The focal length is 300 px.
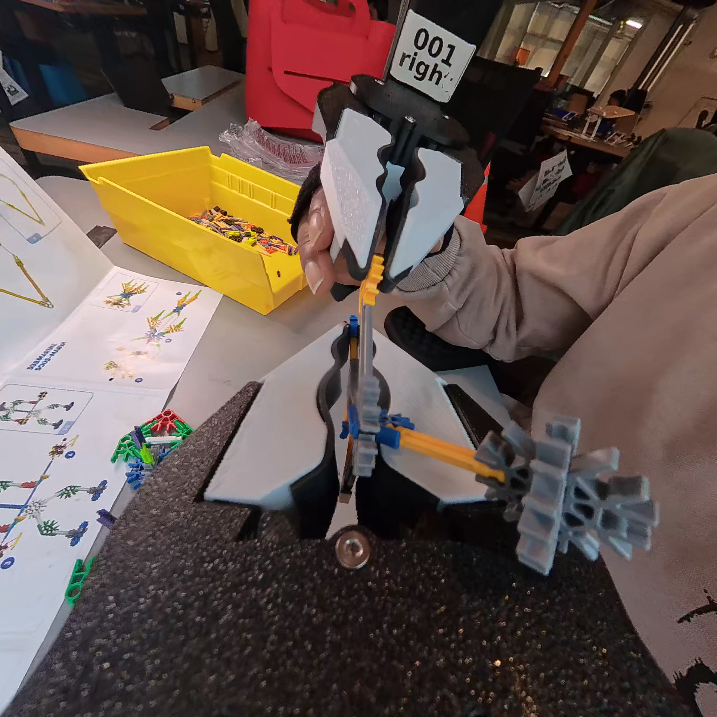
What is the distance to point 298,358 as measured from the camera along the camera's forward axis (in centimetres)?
10.9

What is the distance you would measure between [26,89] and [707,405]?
150.63 inches

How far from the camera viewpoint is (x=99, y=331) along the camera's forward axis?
34.6 centimetres

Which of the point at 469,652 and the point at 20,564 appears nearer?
the point at 469,652

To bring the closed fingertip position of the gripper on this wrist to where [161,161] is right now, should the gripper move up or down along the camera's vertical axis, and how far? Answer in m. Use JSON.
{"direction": "up", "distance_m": 0.289}

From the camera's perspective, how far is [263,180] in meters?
0.511

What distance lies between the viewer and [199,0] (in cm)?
356.3

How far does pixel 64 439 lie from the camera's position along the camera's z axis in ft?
0.866

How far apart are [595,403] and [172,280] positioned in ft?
1.772

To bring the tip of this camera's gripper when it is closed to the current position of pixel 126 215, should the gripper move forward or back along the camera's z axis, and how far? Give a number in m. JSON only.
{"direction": "forward", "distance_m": 0.253}

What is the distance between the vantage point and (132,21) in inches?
107.53

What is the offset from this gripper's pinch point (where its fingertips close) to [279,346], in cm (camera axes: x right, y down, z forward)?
(-10.3, -0.1, 23.8)

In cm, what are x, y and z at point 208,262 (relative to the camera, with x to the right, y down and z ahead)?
(-19.6, -12.5, 39.4)

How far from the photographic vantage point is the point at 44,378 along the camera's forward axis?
295 millimetres

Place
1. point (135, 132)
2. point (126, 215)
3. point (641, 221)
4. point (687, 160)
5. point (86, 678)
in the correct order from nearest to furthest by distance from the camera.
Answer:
point (86, 678) < point (641, 221) < point (126, 215) < point (135, 132) < point (687, 160)

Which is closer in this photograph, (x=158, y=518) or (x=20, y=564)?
(x=158, y=518)

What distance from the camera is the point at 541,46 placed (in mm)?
4773

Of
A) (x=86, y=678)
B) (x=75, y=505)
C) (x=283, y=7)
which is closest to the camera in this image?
(x=86, y=678)

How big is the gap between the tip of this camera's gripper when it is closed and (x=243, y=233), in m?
0.485

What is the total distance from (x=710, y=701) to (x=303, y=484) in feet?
1.059

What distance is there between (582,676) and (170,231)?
0.481m

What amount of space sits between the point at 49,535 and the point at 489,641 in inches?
12.38

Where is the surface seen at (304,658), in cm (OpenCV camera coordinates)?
(-0.7, 4.0, 4.1)

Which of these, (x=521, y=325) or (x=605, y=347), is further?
(x=521, y=325)

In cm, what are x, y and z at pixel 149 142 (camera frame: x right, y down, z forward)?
(-40.6, -42.0, 58.4)

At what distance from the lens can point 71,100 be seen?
2419 millimetres

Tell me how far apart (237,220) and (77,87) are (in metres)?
3.344
